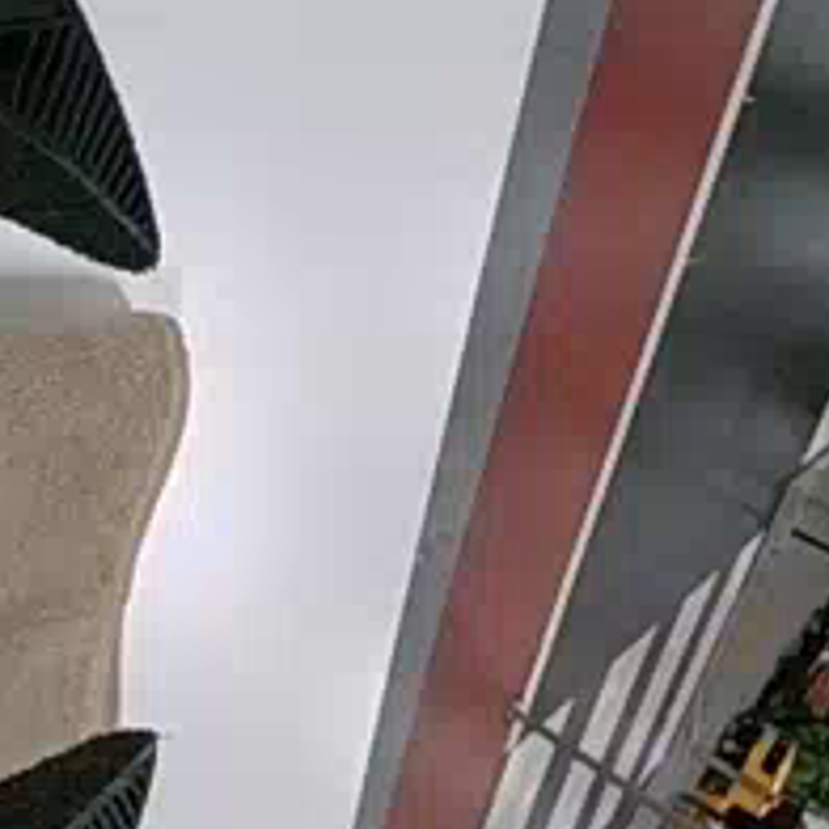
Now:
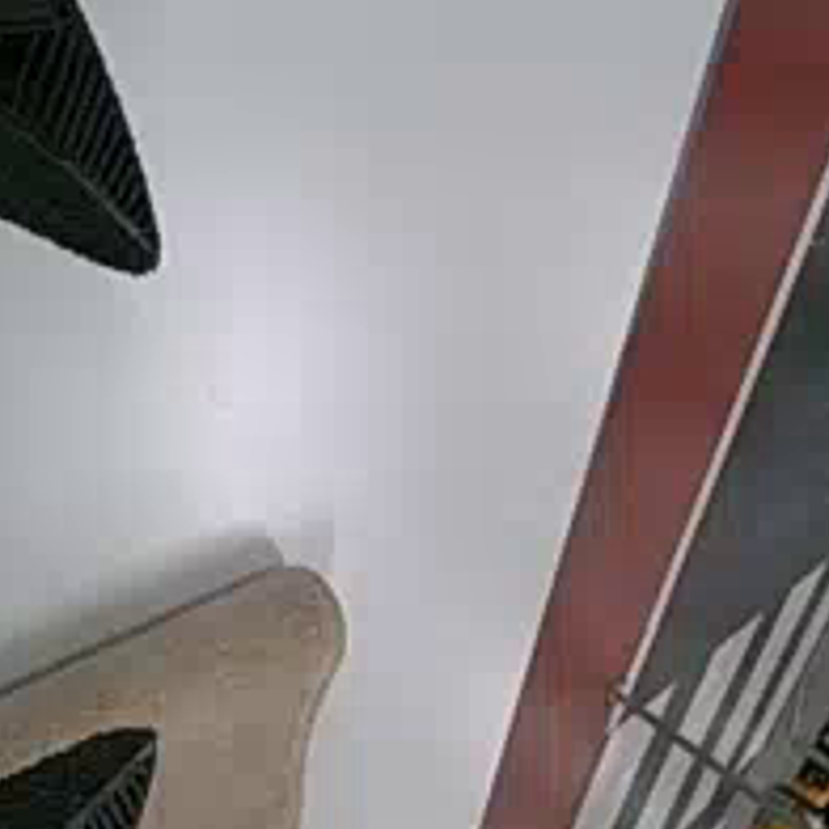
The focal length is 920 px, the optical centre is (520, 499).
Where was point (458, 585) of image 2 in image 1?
[304, 607]
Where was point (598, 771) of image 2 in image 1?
[499, 791]
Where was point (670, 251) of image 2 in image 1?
[549, 270]
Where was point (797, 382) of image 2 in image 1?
[680, 398]
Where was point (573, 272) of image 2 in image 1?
[405, 286]
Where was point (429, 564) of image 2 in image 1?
[269, 586]
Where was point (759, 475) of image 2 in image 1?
[647, 489]
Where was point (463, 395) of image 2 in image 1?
[293, 411]
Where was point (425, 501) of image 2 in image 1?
[259, 521]
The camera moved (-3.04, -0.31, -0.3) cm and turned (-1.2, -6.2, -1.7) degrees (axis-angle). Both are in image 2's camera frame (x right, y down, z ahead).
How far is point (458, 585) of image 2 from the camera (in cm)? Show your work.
Match in image 1: (304, 607)
Lens distortion: small
Without the rotation = (304, 607) rotated by (1.2, 6.2, 1.7) degrees = (404, 581)
Parallax in x = 404 - 458 = -54 px
Pixels from centre = 404 - 520 = -116 px
Depth = (focal length × move right - pixels from centre × move ahead) / parallax = (920 × (-3.04) - (-116) × (-0.3)) / (-54) = (-2796.8 - 34.8) / (-54) = -2831.6 / (-54) = 52.4 cm
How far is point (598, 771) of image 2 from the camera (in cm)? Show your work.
Match in image 1: (499, 791)
Lens distortion: small
Without the rotation = (499, 791) rotated by (1.2, 6.2, 1.7) degrees = (590, 771)
Parallax in x = 590 - 598 = -8 px, too small to triangulate
Estimated depth ≈ 407.8 cm
